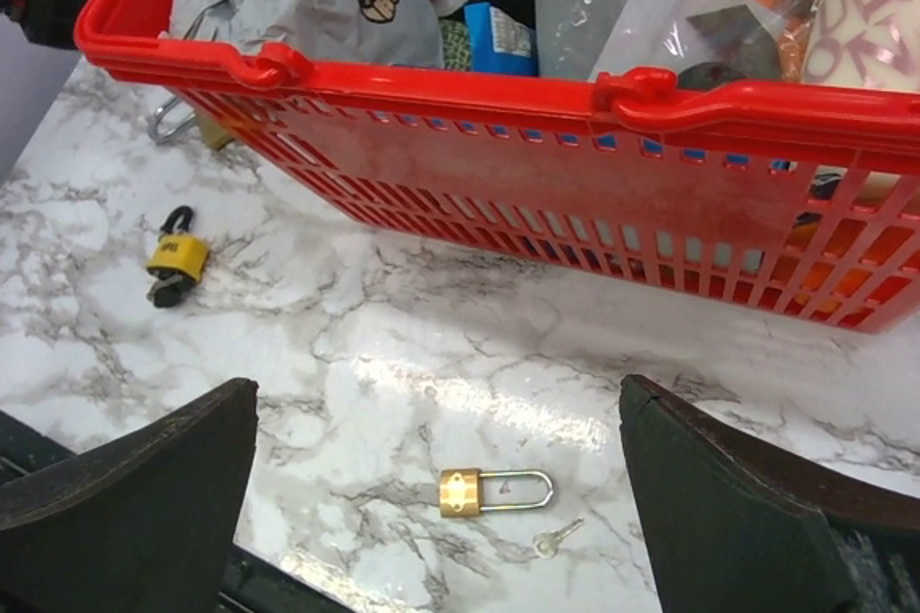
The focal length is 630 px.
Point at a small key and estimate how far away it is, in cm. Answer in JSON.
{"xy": [544, 543], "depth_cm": 38.3}
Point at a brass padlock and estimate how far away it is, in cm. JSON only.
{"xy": [463, 482], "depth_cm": 40.2}
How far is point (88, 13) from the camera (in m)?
0.318
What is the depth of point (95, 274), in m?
0.611
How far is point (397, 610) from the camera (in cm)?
39.8
